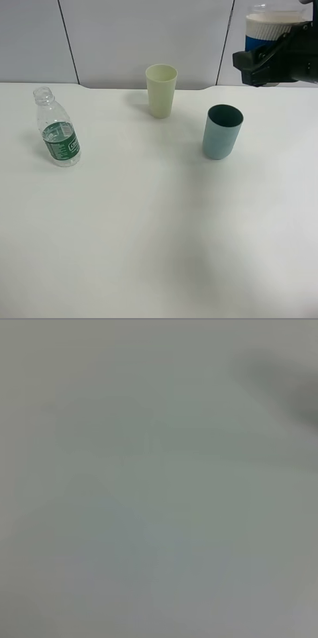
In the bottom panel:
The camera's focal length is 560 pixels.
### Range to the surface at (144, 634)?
Approx. 0.314 metres

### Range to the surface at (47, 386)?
Approx. 0.444 metres

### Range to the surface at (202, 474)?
Approx. 0.388 metres

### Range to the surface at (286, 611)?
Approx. 0.323 metres

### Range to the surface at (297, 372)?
Approx. 0.457 metres

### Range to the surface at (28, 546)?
Approx. 0.349 metres

